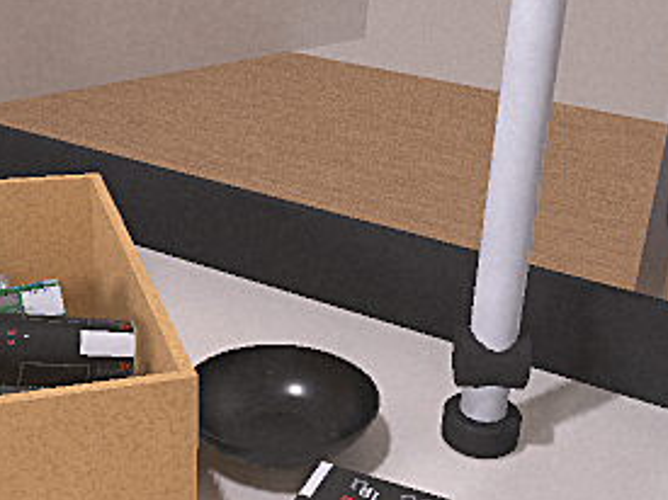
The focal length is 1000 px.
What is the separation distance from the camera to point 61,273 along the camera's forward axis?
1.012 m

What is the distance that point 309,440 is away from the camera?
971mm

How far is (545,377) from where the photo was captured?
1.118m

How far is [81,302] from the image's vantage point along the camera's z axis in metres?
1.032

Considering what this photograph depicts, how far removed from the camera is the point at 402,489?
0.667 meters

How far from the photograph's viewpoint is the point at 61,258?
3.299ft
